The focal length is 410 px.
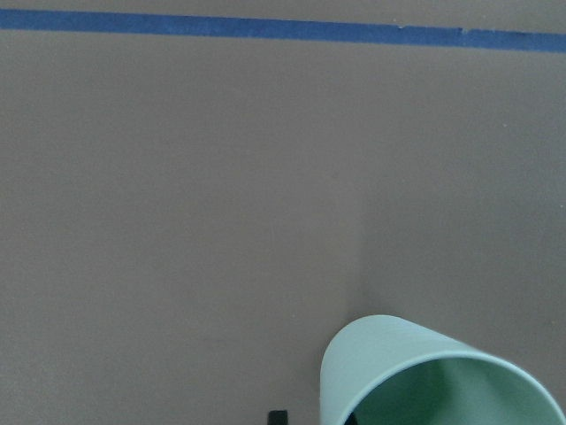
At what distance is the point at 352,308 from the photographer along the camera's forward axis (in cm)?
20.2

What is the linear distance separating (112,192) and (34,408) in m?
0.11

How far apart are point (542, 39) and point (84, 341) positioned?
0.27 meters

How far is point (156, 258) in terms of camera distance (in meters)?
0.20

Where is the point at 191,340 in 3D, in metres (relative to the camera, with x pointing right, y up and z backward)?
(-0.045, -0.061, -0.200)

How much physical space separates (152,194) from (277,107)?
7.4 cm

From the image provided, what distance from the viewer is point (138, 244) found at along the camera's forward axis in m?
0.20

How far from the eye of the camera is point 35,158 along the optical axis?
7.81 inches

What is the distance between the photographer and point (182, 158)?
200 millimetres

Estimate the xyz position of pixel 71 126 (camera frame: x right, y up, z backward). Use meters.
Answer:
(-0.103, 0.043, -0.199)

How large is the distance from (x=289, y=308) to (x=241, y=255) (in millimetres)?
35

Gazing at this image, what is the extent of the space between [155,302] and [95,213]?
0.169 feet

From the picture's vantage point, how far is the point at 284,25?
0.20 metres

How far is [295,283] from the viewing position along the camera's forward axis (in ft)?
0.66

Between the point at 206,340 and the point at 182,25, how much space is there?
0.15 m

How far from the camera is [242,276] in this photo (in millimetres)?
201

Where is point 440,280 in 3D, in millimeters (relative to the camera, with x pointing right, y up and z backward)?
(78, -33, -204)

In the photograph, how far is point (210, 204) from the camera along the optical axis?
201 mm
